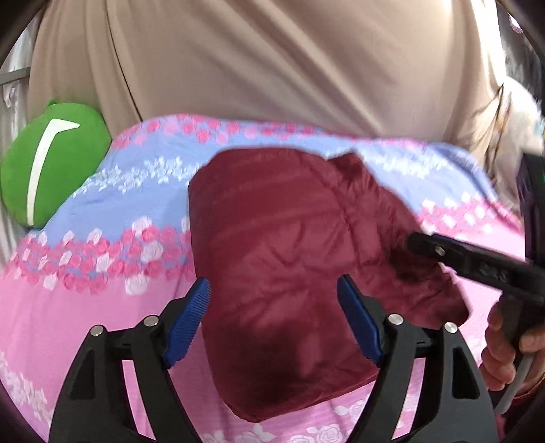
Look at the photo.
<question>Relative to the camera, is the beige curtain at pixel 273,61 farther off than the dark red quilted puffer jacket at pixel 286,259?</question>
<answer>yes</answer>
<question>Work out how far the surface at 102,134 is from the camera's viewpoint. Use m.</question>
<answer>0.365m</answer>
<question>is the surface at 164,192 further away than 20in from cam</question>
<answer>no</answer>
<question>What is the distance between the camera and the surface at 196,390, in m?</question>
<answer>0.135m</answer>
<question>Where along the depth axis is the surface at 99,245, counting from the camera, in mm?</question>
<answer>255mm</answer>
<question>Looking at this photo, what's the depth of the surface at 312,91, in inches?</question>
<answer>16.3in</answer>
